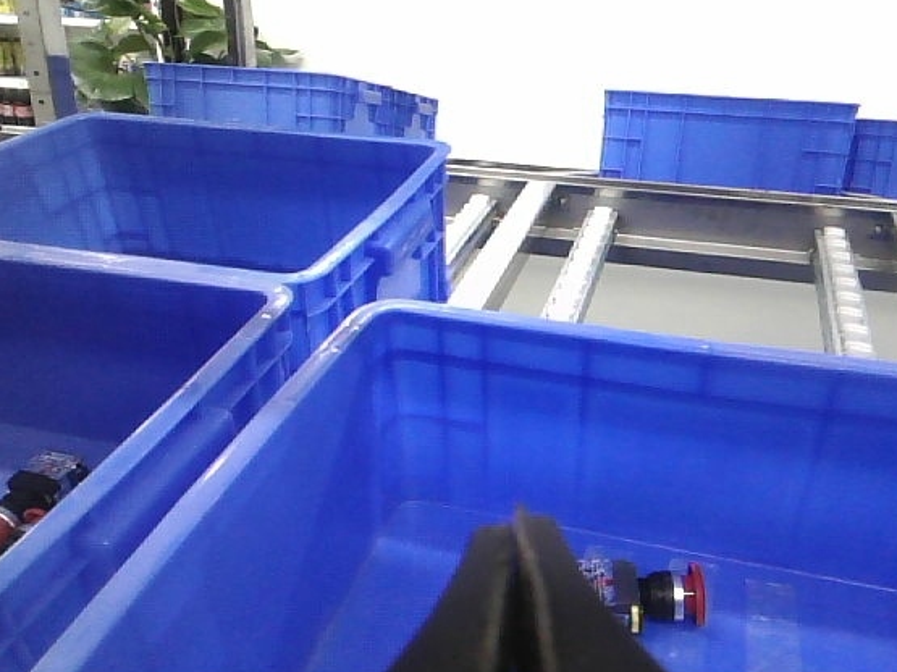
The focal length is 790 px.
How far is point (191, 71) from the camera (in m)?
1.627
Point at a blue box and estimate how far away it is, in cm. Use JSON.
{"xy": [133, 365], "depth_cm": 58.3}
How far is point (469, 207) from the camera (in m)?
1.124
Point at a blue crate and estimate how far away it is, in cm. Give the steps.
Location: (663, 138)
Opposite edges: (604, 135), (849, 149)
Span in pixels = sqrt((849 - 604)^2 + (149 - 135)^2) = 245 px
Physical span: about 42.1 cm
Depth = focal length * physical span / span in pixels = 790 * 42.1 / 245 = 135.8 cm
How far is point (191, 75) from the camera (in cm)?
163.0
